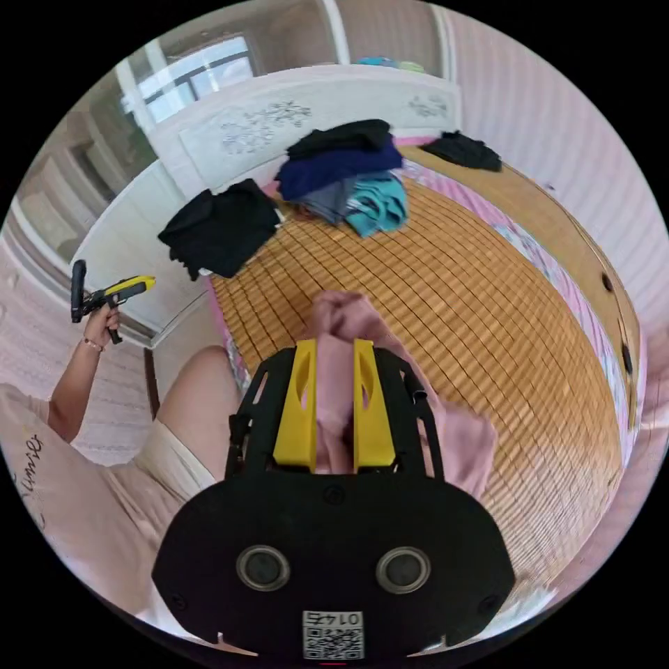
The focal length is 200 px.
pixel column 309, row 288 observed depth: 52.5 centimetres.
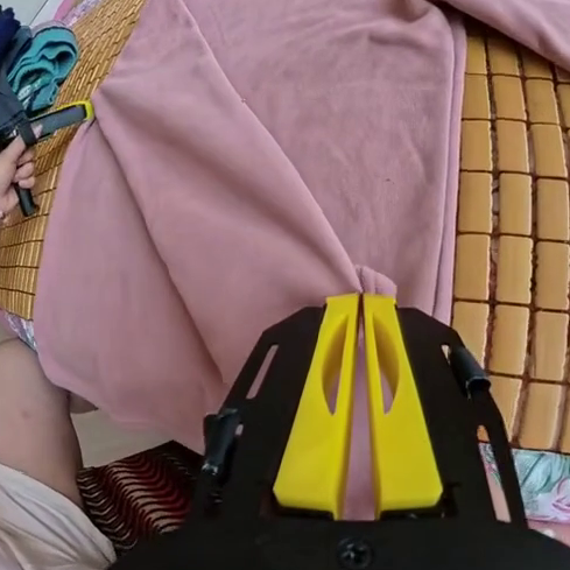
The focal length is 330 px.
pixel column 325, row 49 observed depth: 27.8 centimetres.
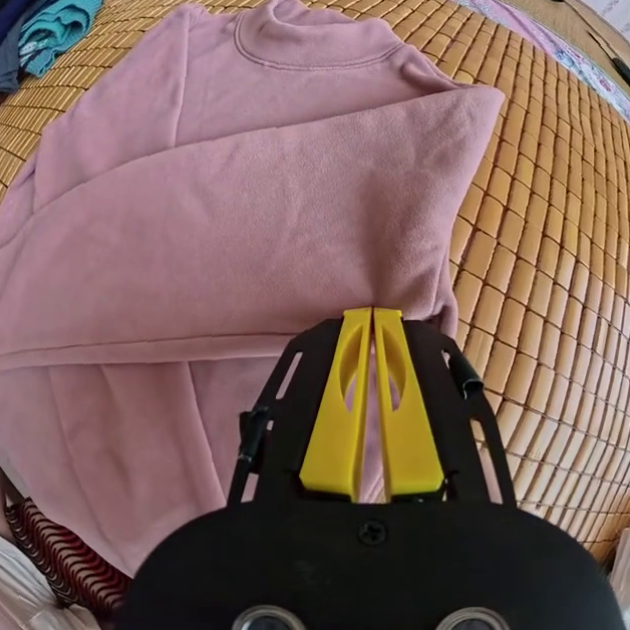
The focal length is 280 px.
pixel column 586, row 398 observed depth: 20.7 centimetres.
